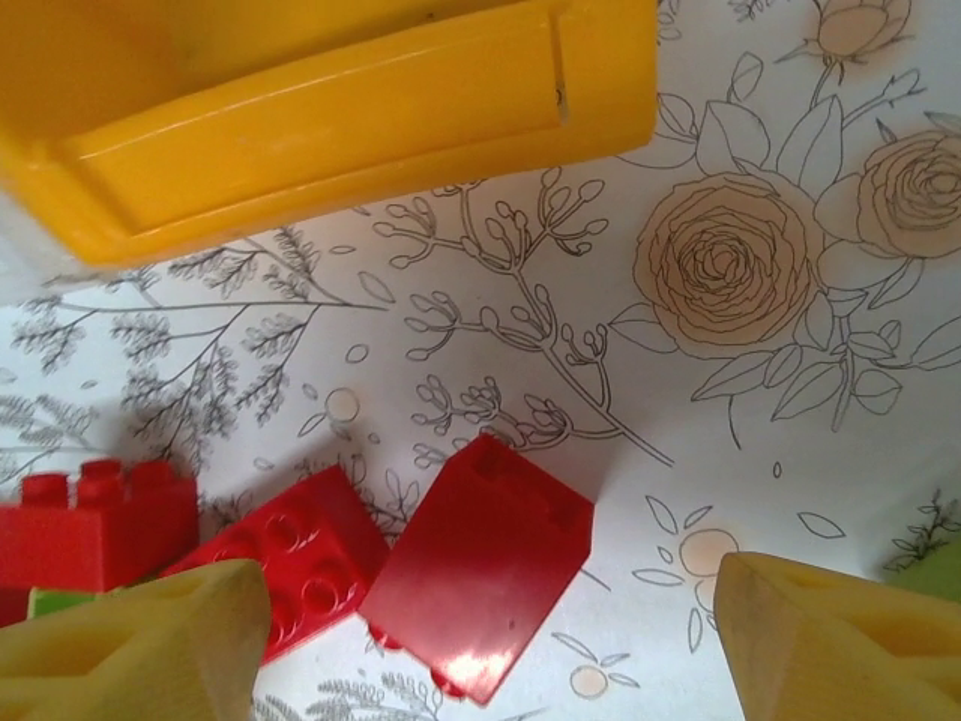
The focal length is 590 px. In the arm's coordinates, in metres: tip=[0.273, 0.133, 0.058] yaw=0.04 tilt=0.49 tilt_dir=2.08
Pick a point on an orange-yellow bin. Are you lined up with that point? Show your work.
Orange-yellow bin: at (171, 126)
Spot straight below the gripper: (512, 548)
Gap right in the picture: about -0.058 m
Gap up in the picture: about 0.079 m
Picture right, in the arm's axes = (cos(yaw), sin(yaw)) = (cos(0.04), sin(0.04)) = (0.999, 0.040)
Picture up, in the arm's axes = (-sin(yaw), cos(yaw)) = (-0.040, 0.999)
Move = gap right * picture right + gap up * picture up = -0.058 * (0.999, 0.040) + 0.079 * (-0.040, 0.999) = (-0.061, 0.077) m
Target = tip + move = (0.273, 0.133) + (-0.061, 0.077) = (0.212, 0.210) m
Distance to move = sqrt((-0.061)^2 + 0.077^2) = 0.098 m
Lined up (within 0.02 m)? 0.098 >= 0.02, so no
